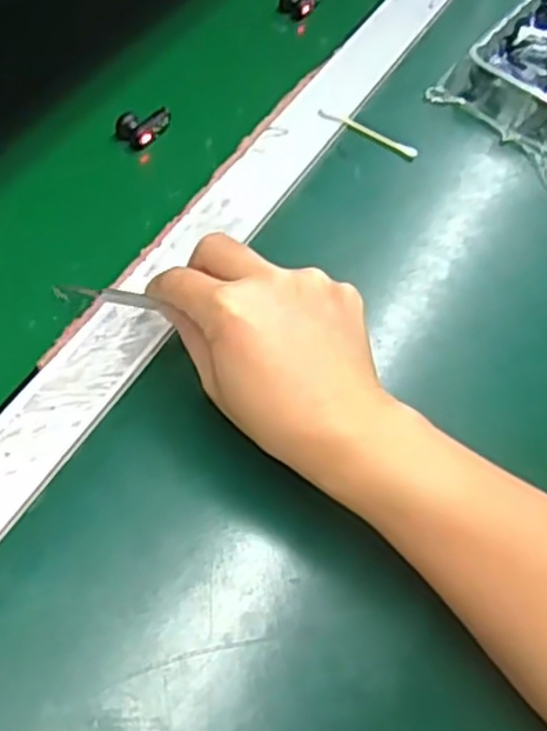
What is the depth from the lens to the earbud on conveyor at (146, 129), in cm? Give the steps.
Opposite edges: (115, 126), (170, 126)
Physical span across the view ≈ 3.5 cm
Span in pixels = 170 - 115 = 55 px
Focal length ≈ 790 px
Distance from the camera = focal length · physical span / span in pixels = 790 · 3.5 / 55 = 50.3 cm
